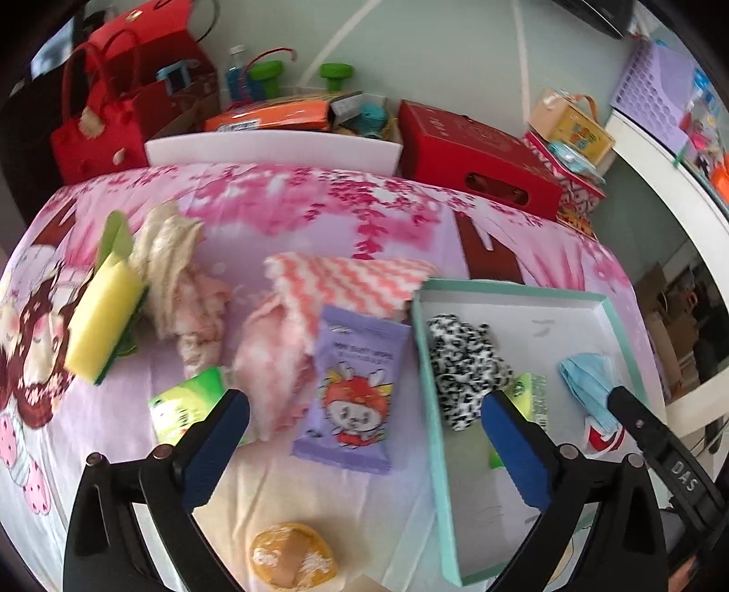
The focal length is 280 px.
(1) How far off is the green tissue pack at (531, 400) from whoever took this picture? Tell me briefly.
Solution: Maybe 6.1 inches.
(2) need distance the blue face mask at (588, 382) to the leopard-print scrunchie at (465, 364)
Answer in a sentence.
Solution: It comes to 5.5 inches.
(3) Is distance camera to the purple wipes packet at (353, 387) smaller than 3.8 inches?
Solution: No
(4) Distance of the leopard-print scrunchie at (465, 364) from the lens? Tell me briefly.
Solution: Approximately 7.4 inches.
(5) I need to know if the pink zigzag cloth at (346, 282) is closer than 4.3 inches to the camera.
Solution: No
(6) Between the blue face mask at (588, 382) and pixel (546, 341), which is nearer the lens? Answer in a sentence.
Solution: The blue face mask at (588, 382) sits closer.
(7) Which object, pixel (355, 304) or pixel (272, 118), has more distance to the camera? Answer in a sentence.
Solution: Pixel (272, 118) is deeper.
